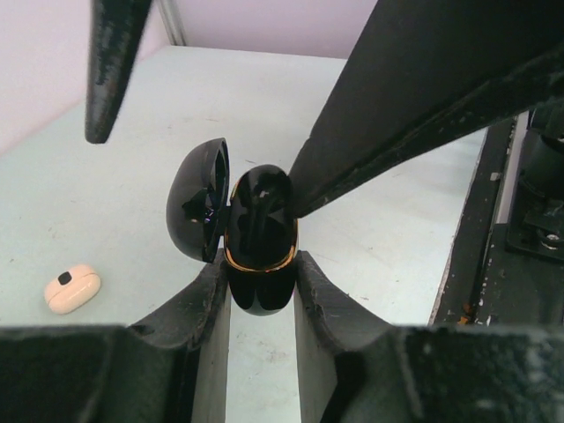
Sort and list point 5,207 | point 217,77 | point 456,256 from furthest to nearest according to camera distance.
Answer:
point 217,77 > point 5,207 > point 456,256

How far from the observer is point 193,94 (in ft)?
2.24

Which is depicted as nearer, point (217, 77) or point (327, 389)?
point (327, 389)

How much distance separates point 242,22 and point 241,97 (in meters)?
0.24

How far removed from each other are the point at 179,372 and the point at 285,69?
71.1 cm

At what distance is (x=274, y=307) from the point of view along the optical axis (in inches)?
4.77

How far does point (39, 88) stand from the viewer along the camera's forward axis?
660mm

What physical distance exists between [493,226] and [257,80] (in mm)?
466

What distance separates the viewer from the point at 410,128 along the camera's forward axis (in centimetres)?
7.3

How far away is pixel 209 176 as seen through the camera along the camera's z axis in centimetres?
11.4

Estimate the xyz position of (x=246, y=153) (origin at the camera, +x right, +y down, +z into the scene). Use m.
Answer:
(-0.050, -0.081, 0.532)

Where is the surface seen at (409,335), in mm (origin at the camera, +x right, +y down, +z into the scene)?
(12, 12, 37)

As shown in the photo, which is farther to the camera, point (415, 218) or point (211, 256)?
point (415, 218)

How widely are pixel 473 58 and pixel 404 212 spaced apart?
37.0 cm

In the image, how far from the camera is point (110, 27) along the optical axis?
0.211 ft

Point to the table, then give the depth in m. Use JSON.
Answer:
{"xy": [29, 203], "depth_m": 0.520}

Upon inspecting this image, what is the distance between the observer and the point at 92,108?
80mm

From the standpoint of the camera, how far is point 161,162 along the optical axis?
54.4 cm
